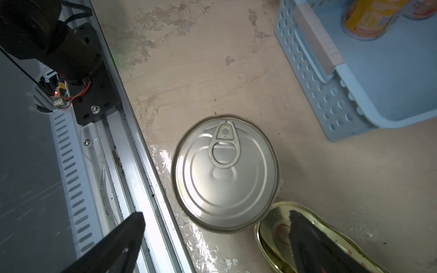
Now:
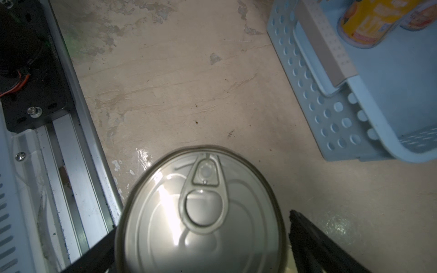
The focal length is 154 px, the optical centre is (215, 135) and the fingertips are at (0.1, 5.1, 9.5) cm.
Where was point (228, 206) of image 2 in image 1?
[240, 151]
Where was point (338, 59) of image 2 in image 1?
[328, 52]
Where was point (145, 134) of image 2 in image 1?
[175, 123]
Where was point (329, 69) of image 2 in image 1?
[322, 61]
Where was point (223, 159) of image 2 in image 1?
[236, 123]
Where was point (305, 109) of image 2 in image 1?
[309, 98]
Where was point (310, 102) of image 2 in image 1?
[312, 91]
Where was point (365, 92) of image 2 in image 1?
[350, 77]
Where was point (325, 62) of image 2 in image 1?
[319, 55]
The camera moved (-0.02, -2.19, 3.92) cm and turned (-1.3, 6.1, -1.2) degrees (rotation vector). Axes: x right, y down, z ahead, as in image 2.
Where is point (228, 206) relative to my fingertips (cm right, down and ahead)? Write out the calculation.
Match in image 1: (240, 151)
Lens distortion: small
With the camera's turn undone = (240, 151) rotated by (1.3, -6.1, 1.2) degrees = (223, 148)
Parallax in y = 148 - 206 = -58 px
Pixels from centre = 148 - 135 = 13 px
Depth = (focal length * move down - pixels from centre * move ahead) / parallax = (154 * (-2.19) - 13 * 3.92) / (-58) = (-337.26 - 50.96) / (-58) = -388.22 / (-58) = 6.7 cm
Right of the camera: about 0.6 cm
Down from the camera: about 2.9 cm
Offset = (right, down, depth) - fingertips = (0.6, 2.9, 6.7) - (0.1, 5.1, 9.5) = (0.5, -2.2, -2.8) cm
Between the fingers? no
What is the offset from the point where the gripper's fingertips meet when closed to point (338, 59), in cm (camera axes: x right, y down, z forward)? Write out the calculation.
Match in image 1: (328, 52)
Lens distortion: small
With the camera's turn undone = (328, 52) rotated by (1.3, -6.1, 1.2) degrees = (307, 55)
Parallax in x = 307 - 338 = -31 px
Pixels from centre = 307 - 215 = 92 px
Depth = (focal length * move right - pixels from centre * move ahead) / parallax = (154 * (-0.02) - 92 * 3.92) / (-31) = (-3.08 - 360.64) / (-31) = -363.72 / (-31) = 11.7 cm
Right of the camera: about 9.4 cm
Down from the camera: about -5.4 cm
Offset = (right, down, depth) - fingertips = (9.4, -5.4, 11.7) - (0.1, 5.1, 9.5) = (9.3, -10.5, 2.2) cm
Between the fingers? no
